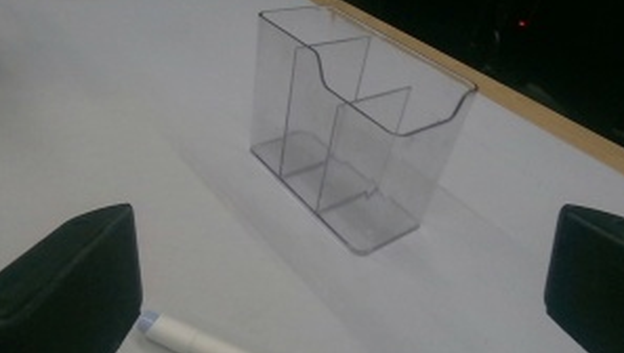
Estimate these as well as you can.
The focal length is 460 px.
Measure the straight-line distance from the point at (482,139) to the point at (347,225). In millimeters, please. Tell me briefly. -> Around 197 millimeters, point to point.
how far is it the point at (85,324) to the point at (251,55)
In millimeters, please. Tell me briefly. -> roughly 444 millimeters
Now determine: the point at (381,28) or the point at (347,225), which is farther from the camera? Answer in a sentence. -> The point at (381,28) is the farther one.
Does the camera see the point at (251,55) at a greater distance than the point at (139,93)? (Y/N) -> Y
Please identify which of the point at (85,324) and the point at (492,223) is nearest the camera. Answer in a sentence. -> It's the point at (85,324).
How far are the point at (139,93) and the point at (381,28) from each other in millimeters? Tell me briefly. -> 398 millimeters or so.
